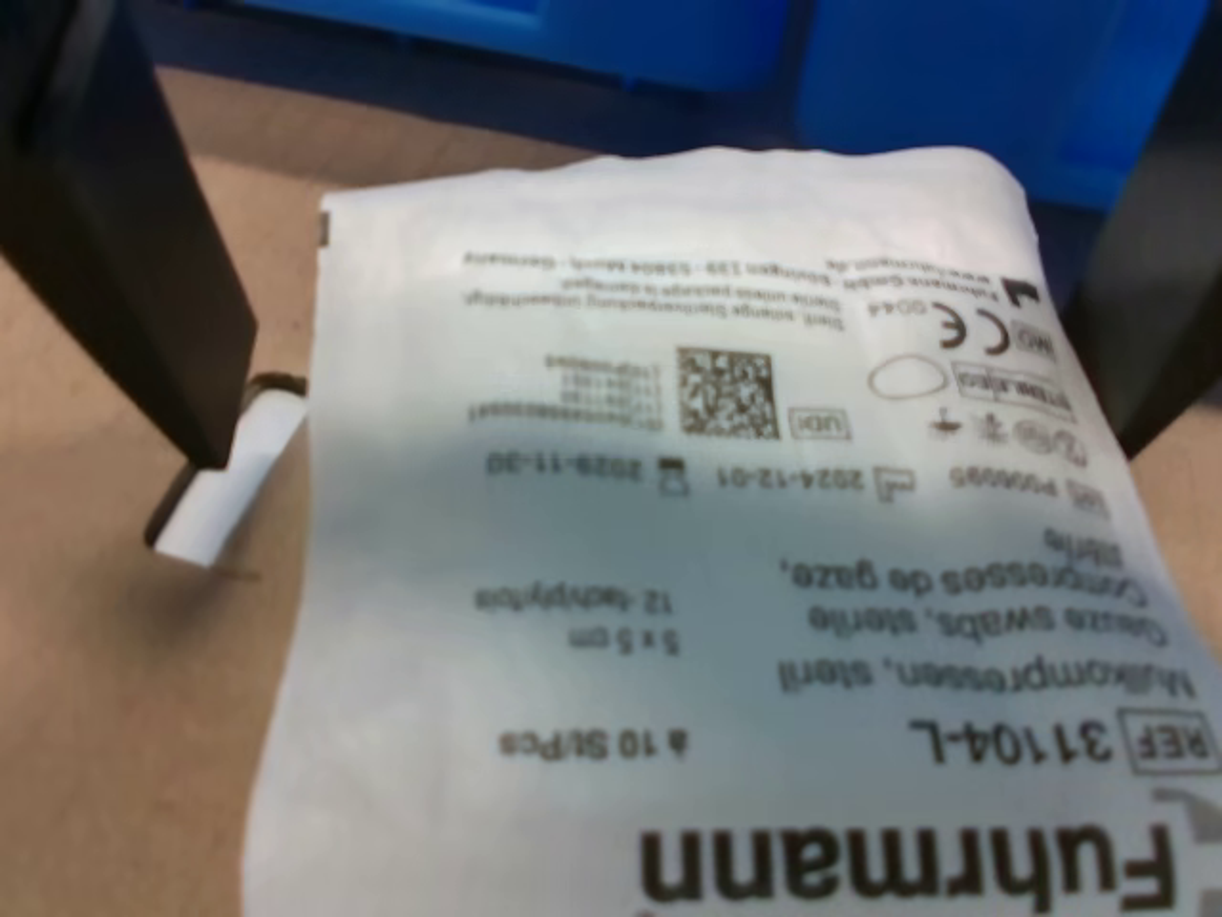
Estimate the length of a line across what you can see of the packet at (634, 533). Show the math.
Real size ≈ 6.9 cm
Endpoints: (312, 533), (1152, 533)
Size in the image = 1152 − 312 = 840 px
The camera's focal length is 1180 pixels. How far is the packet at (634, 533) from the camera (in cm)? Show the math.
Depth = focal length × real size / size in the image = 1180 × 6.9 / 840 = 9.7 cm
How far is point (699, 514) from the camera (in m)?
0.092
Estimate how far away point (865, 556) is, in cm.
9.2
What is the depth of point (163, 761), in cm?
10.0
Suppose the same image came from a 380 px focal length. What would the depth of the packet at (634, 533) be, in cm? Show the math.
Depth = focal length × real size / size in the image = 380 × 6.9 / 840 = 3.1 cm
